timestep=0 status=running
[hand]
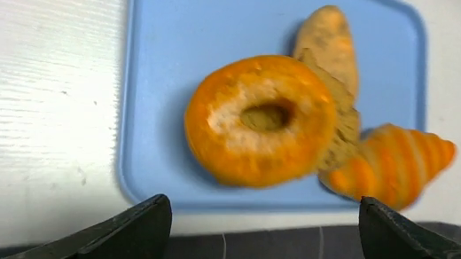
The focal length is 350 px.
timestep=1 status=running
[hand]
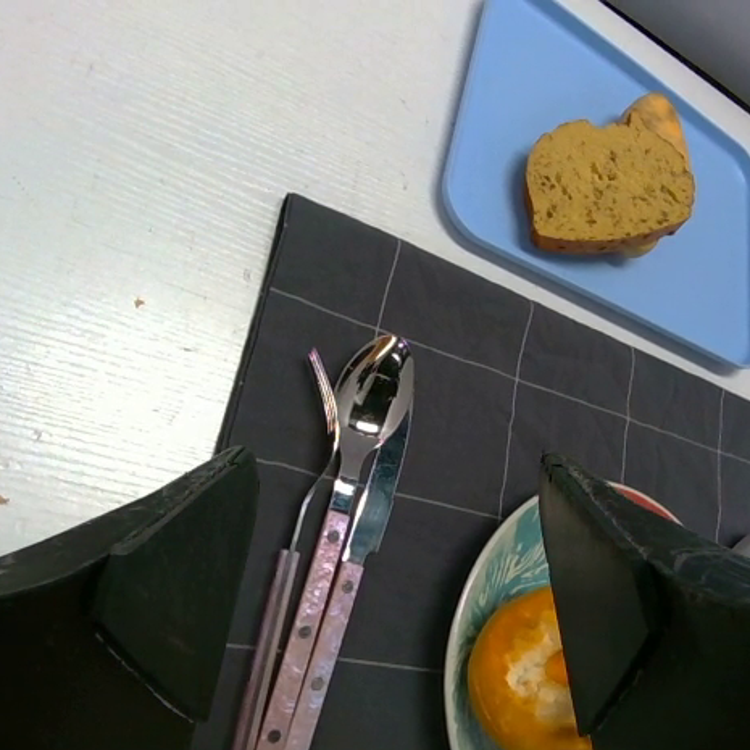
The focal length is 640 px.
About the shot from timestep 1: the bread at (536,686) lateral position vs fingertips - Right 6.0 cm.
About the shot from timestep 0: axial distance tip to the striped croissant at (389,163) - 11.4 cm.
